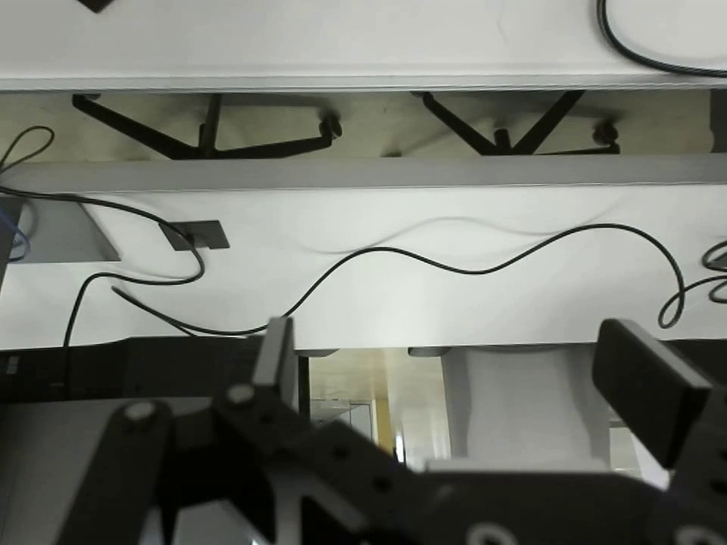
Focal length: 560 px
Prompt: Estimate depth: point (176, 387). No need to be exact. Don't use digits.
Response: Sixty-four centimetres.

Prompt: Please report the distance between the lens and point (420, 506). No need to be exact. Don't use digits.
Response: Eight centimetres.

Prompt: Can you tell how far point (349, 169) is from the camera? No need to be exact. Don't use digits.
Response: Sixty-three centimetres.

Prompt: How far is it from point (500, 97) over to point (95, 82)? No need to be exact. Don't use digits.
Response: One hundred thirty-four centimetres.

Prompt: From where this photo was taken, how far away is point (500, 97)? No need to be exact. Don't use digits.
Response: One hundred fifty-nine centimetres.

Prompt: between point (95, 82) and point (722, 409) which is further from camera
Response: Point (95, 82).

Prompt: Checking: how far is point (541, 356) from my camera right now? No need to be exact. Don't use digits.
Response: One hundred fifty-three centimetres.

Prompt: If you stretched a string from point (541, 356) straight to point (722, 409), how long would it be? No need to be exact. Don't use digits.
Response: One hundred forty-eight centimetres.

